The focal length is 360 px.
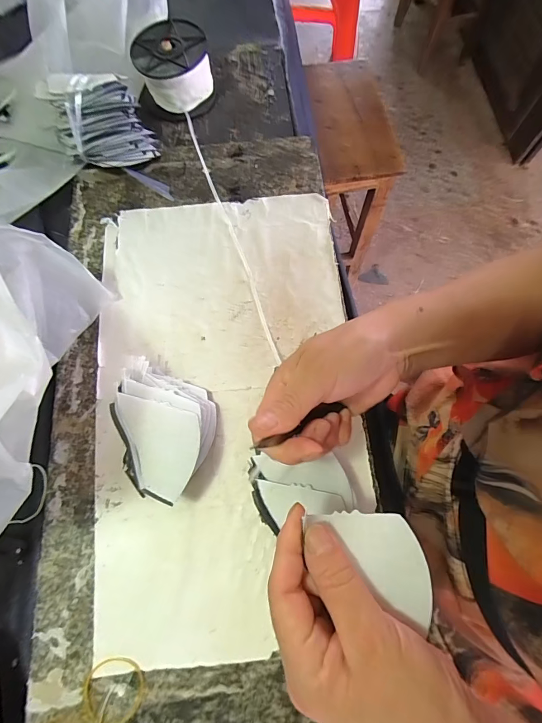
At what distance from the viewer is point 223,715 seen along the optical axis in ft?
0.90

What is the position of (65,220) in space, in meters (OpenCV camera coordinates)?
(-0.249, -0.171, 0.438)

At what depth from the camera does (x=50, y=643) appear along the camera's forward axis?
290mm

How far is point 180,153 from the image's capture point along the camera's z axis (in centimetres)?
45.0

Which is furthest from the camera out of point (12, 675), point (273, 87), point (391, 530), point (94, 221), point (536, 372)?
point (273, 87)

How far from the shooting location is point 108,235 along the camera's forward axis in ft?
1.35

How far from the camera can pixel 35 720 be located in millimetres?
275

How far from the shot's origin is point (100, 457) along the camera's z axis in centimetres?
33.5

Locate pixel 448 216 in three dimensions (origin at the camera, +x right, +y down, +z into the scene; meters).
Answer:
(0.650, -0.532, 1.325)

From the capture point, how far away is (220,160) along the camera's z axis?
445 mm

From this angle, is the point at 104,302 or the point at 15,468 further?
the point at 104,302

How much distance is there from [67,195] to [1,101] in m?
0.17

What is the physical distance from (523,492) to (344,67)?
97.3 cm

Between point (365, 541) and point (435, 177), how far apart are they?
4.959 feet

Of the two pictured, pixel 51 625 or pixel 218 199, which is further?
pixel 218 199

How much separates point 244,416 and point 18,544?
23.6 centimetres

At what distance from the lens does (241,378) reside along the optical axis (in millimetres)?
358

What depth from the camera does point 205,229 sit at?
16.19 inches

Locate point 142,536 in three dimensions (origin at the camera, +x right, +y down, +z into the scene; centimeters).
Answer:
(-11.2, 15.3, 31.4)

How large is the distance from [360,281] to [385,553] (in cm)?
113.0

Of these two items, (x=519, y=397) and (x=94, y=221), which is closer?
(x=519, y=397)

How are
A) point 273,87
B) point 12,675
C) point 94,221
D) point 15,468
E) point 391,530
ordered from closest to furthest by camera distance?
point 391,530, point 15,468, point 12,675, point 94,221, point 273,87

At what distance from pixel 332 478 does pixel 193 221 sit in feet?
1.03
